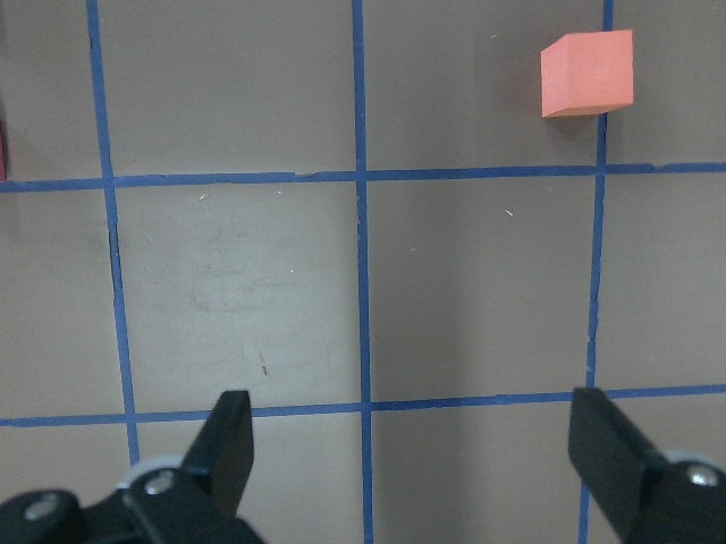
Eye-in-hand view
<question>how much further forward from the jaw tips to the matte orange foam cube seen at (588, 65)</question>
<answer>That'd be 0.334 meters.</answer>
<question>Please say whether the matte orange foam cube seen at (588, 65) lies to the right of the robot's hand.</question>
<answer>yes</answer>
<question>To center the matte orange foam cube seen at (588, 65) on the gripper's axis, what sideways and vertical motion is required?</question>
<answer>Move 0.165 meters to the right and 0.150 meters up.</answer>
